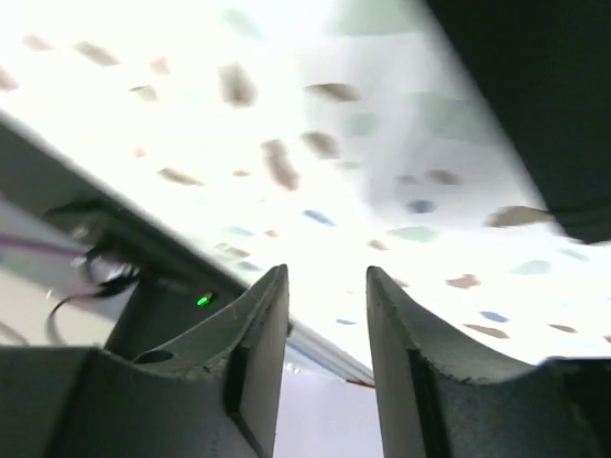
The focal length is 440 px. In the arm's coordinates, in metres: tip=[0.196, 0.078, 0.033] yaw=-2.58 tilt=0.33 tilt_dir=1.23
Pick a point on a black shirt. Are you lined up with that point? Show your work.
Black shirt: pixel (564, 72)
Spot straight below the gripper: (347, 200)
Error right in the image ~ 0.044 m
Error up in the image ~ 0.076 m
Image right, in the arm's axes = (cos(yaw), sin(yaw)) = (cos(-2.58), sin(-2.58)) = (-0.846, -0.533)
Image up, in the arm's axes = (-sin(yaw), cos(yaw)) = (0.533, -0.846)
Move = error right * image right + error up * image up = 0.044 * (-0.846, -0.533) + 0.076 * (0.533, -0.846) = (0.003, -0.088) m
Goal = tip + move = (0.196, 0.078) + (0.003, -0.088) = (0.199, -0.010) m
Distance to move = sqrt(0.003**2 + (-0.088)**2) = 0.088 m
Lined up (within 0.02 m)? 0.088 >= 0.02, so no
